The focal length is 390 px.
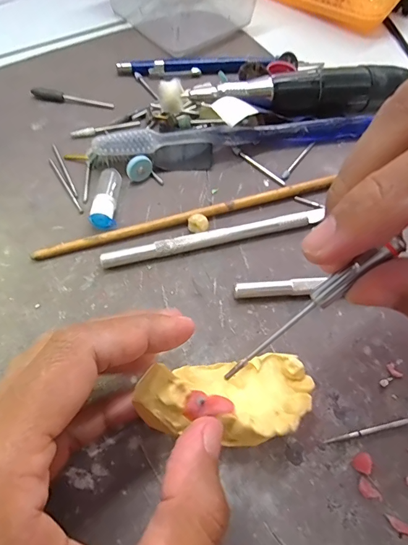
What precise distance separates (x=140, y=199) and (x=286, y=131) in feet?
0.34

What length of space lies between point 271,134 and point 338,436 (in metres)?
0.17

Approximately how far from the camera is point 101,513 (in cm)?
14.7

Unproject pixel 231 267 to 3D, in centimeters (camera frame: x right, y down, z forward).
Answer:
(1.5, -0.3, 20.5)

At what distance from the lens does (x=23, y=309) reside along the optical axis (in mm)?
184

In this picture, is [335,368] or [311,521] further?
[335,368]

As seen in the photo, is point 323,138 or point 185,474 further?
point 323,138

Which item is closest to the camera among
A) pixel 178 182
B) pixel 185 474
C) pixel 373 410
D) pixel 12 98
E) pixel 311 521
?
pixel 185 474

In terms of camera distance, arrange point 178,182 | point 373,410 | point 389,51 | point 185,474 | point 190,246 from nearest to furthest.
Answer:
point 185,474
point 373,410
point 190,246
point 178,182
point 389,51

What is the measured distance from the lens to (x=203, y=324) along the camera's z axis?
0.616ft

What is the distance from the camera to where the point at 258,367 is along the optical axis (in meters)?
0.17

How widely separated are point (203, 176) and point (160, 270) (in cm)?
6.9

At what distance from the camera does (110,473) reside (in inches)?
6.09

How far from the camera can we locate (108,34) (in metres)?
0.30

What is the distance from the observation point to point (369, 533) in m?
0.15

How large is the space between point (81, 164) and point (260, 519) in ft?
0.66

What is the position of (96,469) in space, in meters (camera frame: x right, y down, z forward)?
(-0.043, 0.079, 0.155)

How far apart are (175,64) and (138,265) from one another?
162mm

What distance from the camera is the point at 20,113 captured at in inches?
9.77

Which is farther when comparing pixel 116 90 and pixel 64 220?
pixel 116 90

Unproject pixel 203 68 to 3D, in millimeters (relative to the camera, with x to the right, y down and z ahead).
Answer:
(-1, -147, 279)

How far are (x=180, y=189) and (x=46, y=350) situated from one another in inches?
5.64

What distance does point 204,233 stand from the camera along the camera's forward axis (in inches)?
8.09
